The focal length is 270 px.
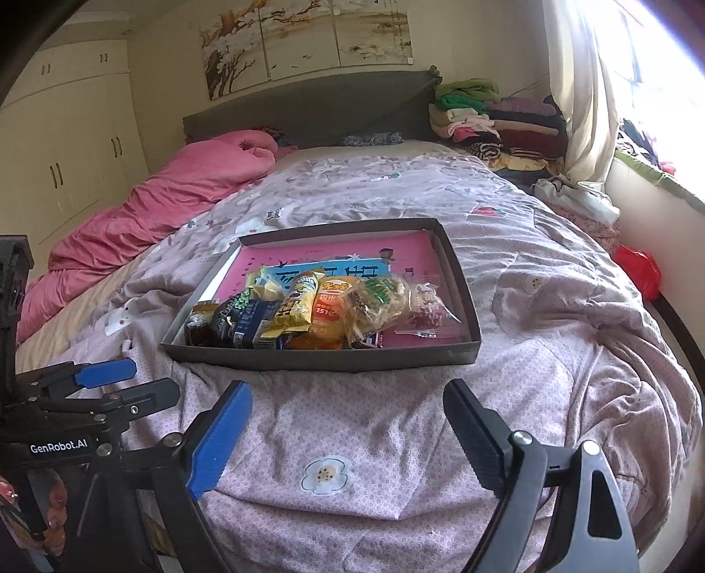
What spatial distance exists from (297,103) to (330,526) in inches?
91.55

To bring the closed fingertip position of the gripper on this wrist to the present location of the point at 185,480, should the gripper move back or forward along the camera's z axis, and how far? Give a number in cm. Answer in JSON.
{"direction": "back", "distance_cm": 7.7}

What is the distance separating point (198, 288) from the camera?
0.989 feet

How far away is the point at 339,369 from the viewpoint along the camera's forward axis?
0.705ft

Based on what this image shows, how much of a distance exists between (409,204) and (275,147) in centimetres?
123.4

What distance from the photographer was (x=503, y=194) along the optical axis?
55.0cm

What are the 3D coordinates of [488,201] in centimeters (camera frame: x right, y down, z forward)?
(30.0, -22.9, 49.3)

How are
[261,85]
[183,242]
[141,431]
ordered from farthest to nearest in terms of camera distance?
[261,85], [183,242], [141,431]

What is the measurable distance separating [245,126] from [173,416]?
2.322 metres

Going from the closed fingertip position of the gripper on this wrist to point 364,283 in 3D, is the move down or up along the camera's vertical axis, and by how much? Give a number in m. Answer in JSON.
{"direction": "up", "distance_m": 0.057}

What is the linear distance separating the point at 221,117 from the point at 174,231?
1833 mm

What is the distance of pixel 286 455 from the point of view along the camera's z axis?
0.174 meters

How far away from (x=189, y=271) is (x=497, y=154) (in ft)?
5.438

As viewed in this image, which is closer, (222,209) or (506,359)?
(506,359)

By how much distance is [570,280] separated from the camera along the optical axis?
0.229 metres

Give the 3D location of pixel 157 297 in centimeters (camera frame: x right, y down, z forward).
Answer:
(-29.7, -1.6, 34.2)

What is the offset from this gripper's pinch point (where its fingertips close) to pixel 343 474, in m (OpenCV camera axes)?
(-0.005, 0.075, 0.028)

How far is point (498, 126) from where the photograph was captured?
1227 millimetres

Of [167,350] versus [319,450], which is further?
[167,350]

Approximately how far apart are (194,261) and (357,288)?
0.293 m

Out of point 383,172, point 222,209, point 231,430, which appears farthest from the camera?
point 383,172

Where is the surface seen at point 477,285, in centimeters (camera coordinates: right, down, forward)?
(13.7, -2.4, 26.6)

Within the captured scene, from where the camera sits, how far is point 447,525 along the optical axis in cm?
11.6

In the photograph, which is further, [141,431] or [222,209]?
[222,209]

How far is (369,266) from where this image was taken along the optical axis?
1.080ft

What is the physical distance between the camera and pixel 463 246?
1.120ft

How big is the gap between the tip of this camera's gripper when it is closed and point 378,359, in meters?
0.075
